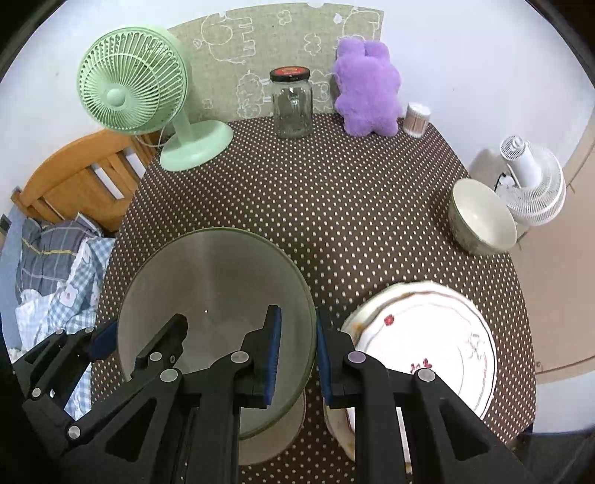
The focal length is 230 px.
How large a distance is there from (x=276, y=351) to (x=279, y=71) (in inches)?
16.41

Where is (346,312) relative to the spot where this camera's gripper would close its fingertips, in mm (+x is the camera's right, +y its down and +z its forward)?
(57, 30, 122)

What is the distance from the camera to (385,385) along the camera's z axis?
61 millimetres

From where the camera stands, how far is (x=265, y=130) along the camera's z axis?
43.8 cm

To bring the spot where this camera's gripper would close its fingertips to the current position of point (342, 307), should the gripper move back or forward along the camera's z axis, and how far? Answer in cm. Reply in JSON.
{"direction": "forward", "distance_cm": 12.5}

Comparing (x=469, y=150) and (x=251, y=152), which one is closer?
(x=251, y=152)

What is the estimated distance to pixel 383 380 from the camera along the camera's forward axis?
63 millimetres

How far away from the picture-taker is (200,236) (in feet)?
0.451

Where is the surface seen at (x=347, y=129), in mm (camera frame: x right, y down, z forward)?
(103, -249, 402)

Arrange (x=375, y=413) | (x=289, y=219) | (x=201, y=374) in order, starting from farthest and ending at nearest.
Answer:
(x=289, y=219) > (x=201, y=374) > (x=375, y=413)

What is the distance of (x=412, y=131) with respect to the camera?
0.408 meters

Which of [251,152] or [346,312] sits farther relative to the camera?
[251,152]

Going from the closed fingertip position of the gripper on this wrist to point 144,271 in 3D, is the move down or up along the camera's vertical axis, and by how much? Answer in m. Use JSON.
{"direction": "up", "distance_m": 0.025}

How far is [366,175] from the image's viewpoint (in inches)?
13.99

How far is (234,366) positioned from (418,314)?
196 millimetres

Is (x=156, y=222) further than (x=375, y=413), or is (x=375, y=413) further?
(x=156, y=222)

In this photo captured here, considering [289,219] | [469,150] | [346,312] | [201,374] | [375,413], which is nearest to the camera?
[375,413]

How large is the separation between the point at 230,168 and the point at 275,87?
168 millimetres

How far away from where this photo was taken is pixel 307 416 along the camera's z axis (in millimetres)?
198

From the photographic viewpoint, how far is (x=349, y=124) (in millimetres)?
390

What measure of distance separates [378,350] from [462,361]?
0.110 metres

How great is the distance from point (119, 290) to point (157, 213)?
0.485 ft

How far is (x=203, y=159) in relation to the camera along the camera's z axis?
1.291 ft

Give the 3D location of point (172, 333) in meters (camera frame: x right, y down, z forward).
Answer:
(-0.074, 0.048, 0.118)

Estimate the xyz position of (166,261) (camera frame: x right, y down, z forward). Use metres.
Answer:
(-0.085, 0.005, 0.134)

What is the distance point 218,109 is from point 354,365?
57.0 cm

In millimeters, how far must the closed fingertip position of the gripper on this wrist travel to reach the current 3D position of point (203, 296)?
67
